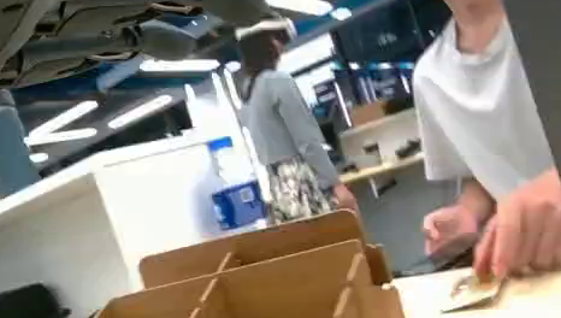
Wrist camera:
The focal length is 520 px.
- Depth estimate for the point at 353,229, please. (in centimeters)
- Roughly 29.7 centimeters.
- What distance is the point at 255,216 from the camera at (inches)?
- It's roughly 26.9 inches from the lens.
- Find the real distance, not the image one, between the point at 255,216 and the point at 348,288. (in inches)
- About 17.4 inches.
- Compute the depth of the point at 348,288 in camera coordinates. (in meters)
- The point at 348,288 sits about 0.247 meters away.
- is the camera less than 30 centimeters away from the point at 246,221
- no
